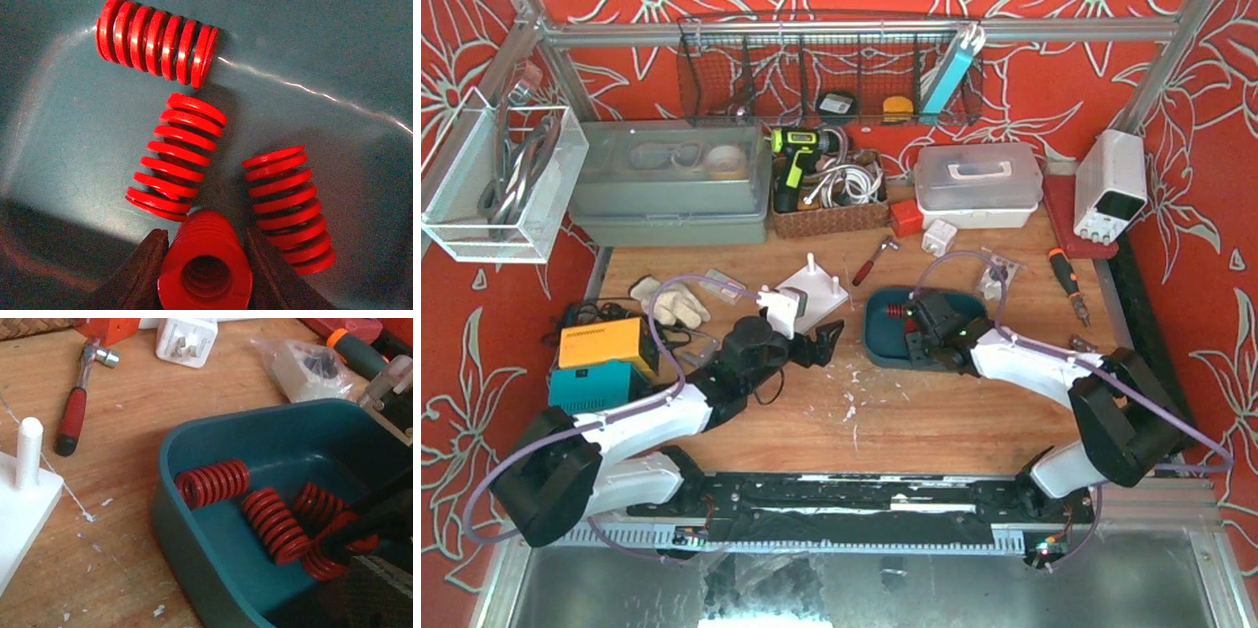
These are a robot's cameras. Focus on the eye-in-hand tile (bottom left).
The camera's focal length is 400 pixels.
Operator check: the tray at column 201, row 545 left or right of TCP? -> right
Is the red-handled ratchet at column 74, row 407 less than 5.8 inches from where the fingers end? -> No.
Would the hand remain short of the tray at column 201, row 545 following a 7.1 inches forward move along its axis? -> No.
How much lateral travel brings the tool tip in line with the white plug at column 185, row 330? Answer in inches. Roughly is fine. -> 1 right
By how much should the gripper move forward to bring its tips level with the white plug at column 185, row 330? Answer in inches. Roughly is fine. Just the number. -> 14
